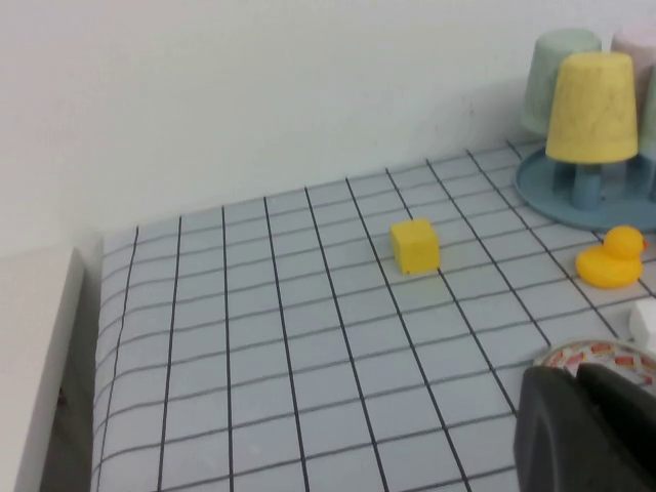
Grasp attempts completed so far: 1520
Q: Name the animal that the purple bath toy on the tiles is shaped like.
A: A duck, but it's yellow, not purple
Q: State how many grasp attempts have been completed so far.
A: So far, 1520 grasp attempts have been completed.
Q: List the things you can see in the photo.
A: Cups on a blue stand, yellow block, rubber duck, patterned round item, white object, tiled surface, dark gripper
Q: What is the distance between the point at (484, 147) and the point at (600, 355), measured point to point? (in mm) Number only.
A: 352
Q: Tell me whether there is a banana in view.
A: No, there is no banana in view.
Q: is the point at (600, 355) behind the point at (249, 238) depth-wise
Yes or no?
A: No
